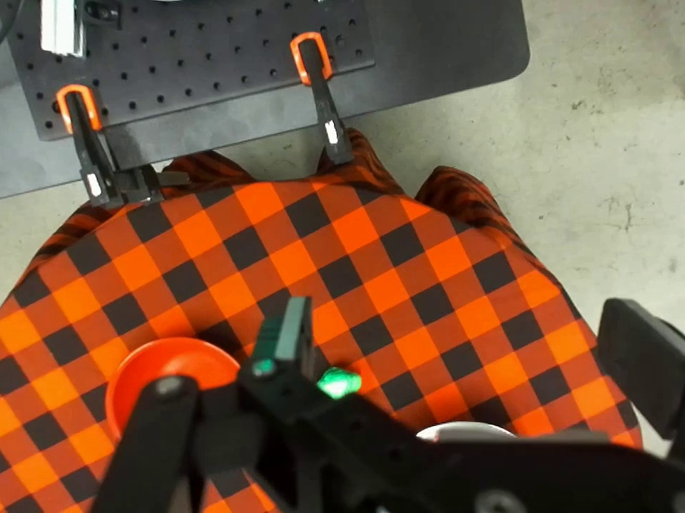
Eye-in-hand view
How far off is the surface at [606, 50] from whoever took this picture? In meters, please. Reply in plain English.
From where the picture was taken, the surface at [606, 50] is about 1.248 meters away.
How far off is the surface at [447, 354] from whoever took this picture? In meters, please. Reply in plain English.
From where the picture was taken, the surface at [447, 354] is about 0.624 meters away.
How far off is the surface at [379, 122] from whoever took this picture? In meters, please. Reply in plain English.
From where the picture was taken, the surface at [379, 122] is about 1.275 meters away.
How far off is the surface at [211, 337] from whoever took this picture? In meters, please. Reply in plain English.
From where the picture was taken, the surface at [211, 337] is about 0.620 meters away.
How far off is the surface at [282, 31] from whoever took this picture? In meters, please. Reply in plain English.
From where the picture was taken, the surface at [282, 31] is about 0.459 meters away.
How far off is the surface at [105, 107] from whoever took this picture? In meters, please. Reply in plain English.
From where the picture was taken, the surface at [105, 107] is about 0.473 meters away.
